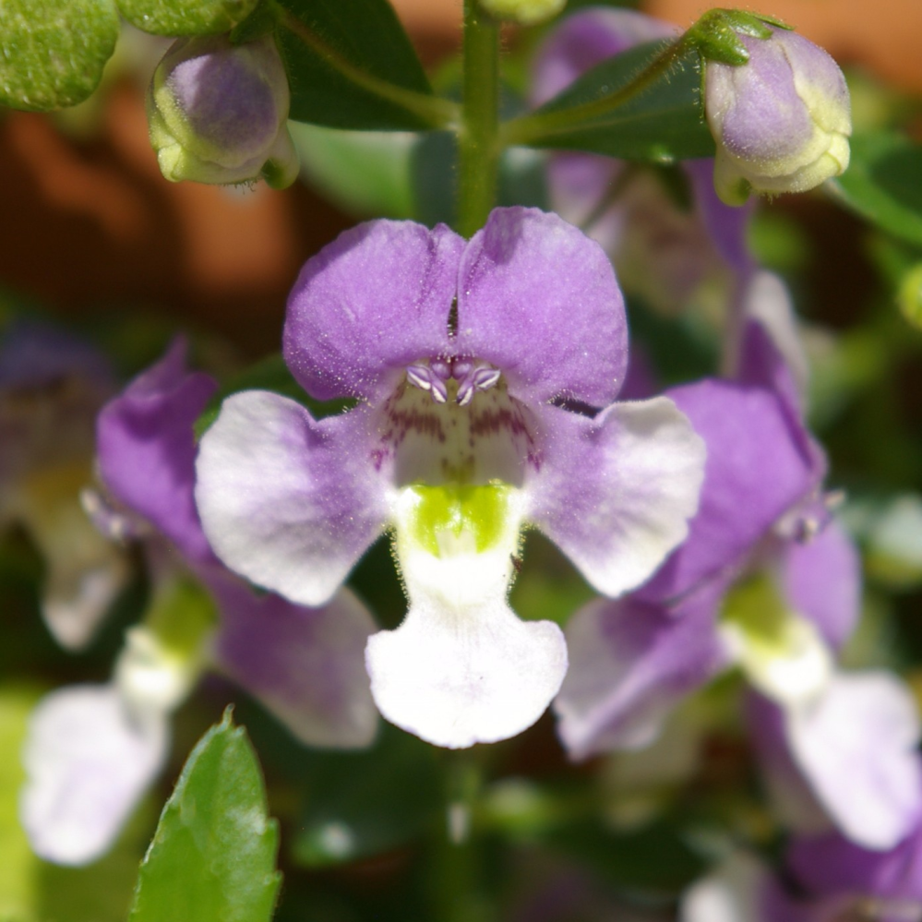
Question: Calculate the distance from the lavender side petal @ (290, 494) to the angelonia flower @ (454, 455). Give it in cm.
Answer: 0.8 cm

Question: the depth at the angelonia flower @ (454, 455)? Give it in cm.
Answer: 7.7 cm

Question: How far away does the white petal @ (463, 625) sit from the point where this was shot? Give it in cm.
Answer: 7.3 cm

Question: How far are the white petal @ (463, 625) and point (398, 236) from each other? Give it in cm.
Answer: 1.5 cm

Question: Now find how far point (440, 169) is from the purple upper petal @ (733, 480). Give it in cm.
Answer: 2.6 cm

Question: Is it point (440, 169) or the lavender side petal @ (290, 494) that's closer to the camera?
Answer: the lavender side petal @ (290, 494)

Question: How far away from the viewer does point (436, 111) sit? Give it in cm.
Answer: 7.9 cm

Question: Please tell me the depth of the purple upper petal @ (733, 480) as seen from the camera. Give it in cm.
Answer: 8.1 cm

